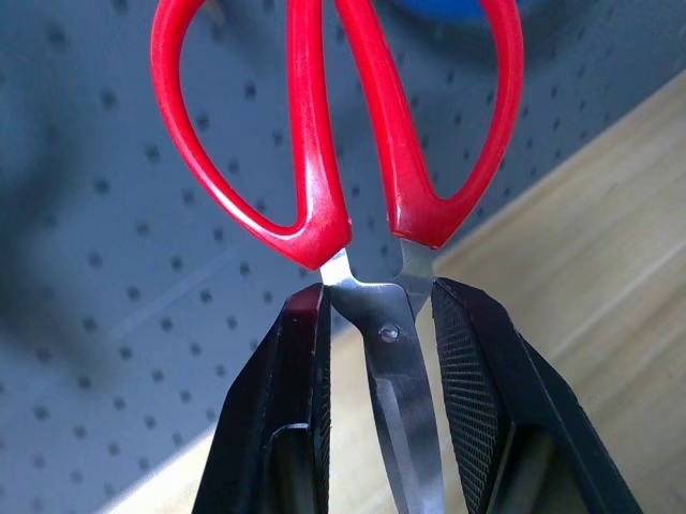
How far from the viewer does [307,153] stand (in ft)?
0.28

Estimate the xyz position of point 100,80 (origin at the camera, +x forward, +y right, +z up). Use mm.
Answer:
(163, -93, 69)

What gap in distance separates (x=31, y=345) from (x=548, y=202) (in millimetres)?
327

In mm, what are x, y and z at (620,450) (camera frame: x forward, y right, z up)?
(187, 126, -87)

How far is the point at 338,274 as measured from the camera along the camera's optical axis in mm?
93

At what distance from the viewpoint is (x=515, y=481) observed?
61 mm

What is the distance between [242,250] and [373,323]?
5.82 inches

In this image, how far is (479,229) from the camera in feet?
1.00

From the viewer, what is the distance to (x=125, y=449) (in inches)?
10.06

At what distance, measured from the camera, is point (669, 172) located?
0.28 m

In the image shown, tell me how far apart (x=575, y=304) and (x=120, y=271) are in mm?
246

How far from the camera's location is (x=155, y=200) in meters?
0.19

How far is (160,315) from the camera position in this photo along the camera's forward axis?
224 mm

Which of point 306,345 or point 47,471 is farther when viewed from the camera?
point 47,471

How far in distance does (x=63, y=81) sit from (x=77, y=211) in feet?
0.17

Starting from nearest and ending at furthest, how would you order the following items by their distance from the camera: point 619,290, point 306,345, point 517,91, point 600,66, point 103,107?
point 306,345, point 517,91, point 103,107, point 619,290, point 600,66

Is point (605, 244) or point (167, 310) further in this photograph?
point (605, 244)

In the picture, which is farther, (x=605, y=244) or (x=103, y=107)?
(x=605, y=244)

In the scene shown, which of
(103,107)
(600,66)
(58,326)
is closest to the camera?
(103,107)

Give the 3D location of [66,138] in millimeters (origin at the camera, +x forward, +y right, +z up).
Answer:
(167, -109, 48)

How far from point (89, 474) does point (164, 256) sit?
0.15 metres

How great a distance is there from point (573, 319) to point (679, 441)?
7.3 centimetres

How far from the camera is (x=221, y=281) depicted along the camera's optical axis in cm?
23.1
